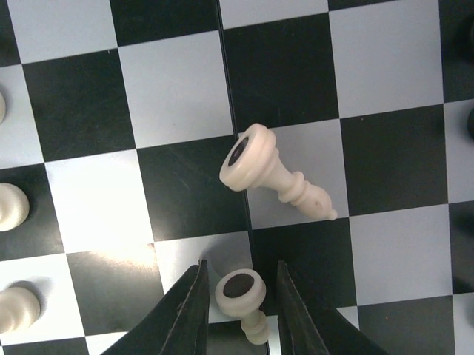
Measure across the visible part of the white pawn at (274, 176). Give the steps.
Physical size: about 3.9 cm
Edges: (233, 147), (333, 219)
Size in pixels = sqrt((333 - 233)^2 + (219 - 147)^2) = 123 px
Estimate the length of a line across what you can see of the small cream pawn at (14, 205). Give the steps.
Physical size: about 1.3 cm
Edges: (14, 186), (14, 226)
Size in pixels = 226 - 186 = 40 px
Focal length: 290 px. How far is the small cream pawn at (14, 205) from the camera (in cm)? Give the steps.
Distance from the camera = focal length * physical size / size in pixels = 290 * 1.3 / 40 = 9.4 cm
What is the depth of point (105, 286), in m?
0.10
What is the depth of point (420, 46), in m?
0.09
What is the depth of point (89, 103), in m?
0.09
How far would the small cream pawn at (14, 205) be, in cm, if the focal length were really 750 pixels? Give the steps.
Distance from the camera = focal length * physical size / size in pixels = 750 * 1.3 / 40 = 24.4 cm
